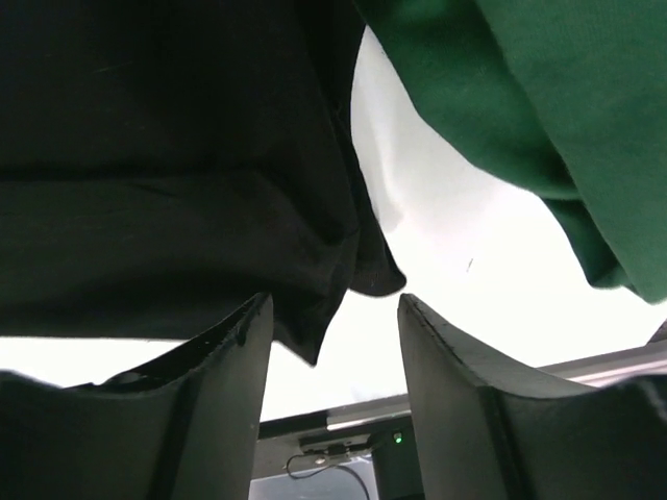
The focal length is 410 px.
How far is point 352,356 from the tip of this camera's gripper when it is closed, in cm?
16.7

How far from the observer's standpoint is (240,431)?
0.099 m

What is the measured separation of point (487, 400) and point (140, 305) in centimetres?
17.3

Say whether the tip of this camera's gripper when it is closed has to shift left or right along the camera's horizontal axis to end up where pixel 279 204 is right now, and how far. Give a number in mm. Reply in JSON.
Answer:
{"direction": "left", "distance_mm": 22}

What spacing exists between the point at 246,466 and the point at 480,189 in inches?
6.00

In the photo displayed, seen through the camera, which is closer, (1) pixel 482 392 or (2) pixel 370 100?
(1) pixel 482 392

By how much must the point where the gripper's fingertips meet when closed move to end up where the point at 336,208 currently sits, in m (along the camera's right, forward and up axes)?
(0.000, 0.012, 0.034)

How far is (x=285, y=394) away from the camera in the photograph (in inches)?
13.42

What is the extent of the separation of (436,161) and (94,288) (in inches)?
6.40

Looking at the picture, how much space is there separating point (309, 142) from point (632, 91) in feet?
0.305

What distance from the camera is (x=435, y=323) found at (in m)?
0.109

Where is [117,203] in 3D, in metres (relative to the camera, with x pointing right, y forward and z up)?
(-0.084, 0.154, 0.019)

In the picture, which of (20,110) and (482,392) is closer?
(482,392)

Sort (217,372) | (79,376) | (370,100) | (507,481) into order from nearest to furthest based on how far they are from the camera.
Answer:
(507,481)
(217,372)
(370,100)
(79,376)

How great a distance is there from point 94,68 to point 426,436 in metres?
0.140

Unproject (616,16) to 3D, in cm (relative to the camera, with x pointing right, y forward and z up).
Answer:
(4.7, 6.8, 4.0)

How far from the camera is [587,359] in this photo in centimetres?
36.1

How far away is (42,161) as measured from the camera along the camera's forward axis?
0.139 meters

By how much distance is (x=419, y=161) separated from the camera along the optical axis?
17.6 centimetres

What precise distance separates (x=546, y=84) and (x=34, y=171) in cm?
16.0

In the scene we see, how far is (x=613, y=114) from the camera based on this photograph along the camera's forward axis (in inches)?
3.23

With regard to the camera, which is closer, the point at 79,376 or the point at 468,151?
the point at 468,151

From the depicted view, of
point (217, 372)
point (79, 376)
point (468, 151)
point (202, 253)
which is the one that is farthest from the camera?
point (79, 376)

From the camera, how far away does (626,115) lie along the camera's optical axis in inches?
3.22

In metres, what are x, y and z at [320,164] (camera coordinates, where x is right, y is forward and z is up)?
(-0.006, 0.148, 0.032)

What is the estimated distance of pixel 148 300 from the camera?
0.189m

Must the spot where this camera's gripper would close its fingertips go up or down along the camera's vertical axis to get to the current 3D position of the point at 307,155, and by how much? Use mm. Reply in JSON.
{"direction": "up", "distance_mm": 51}
